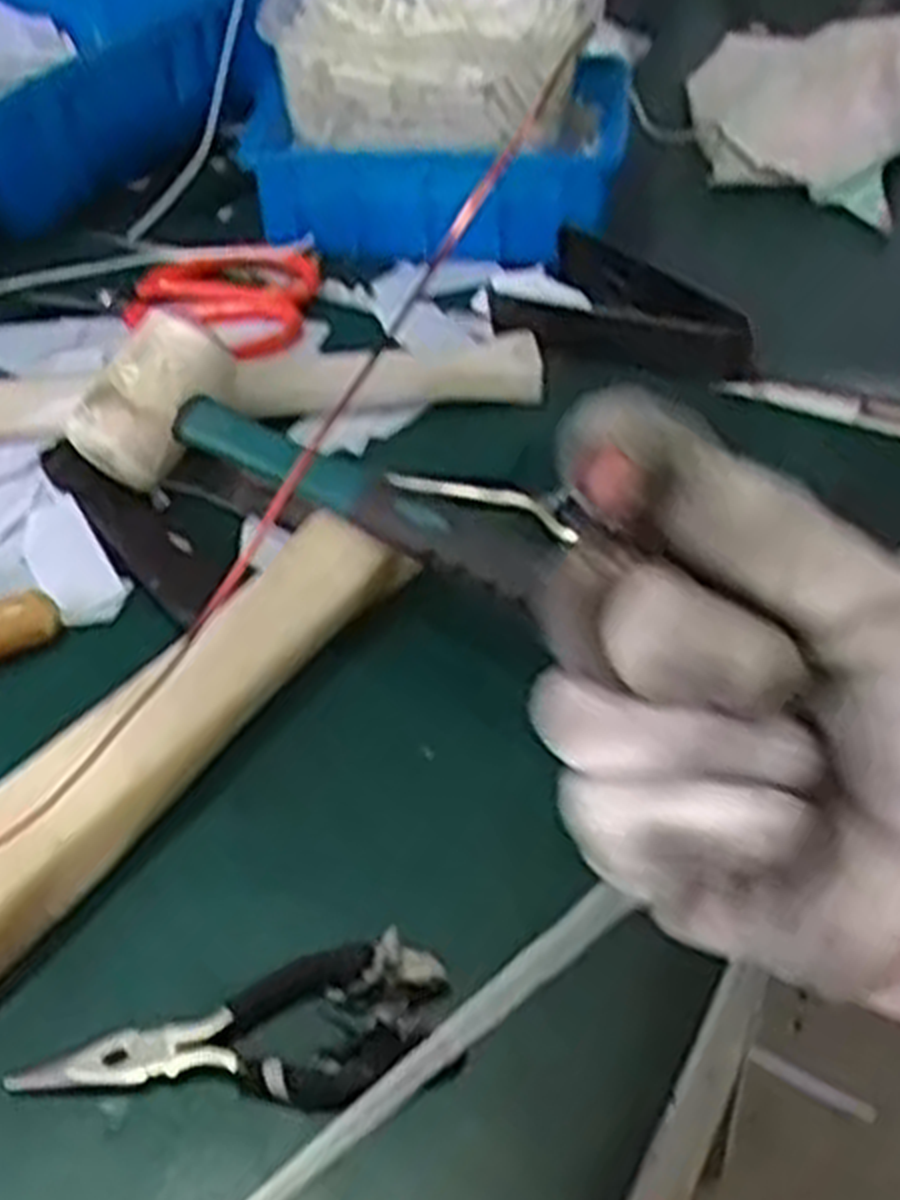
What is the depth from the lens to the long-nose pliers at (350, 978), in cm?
39.9
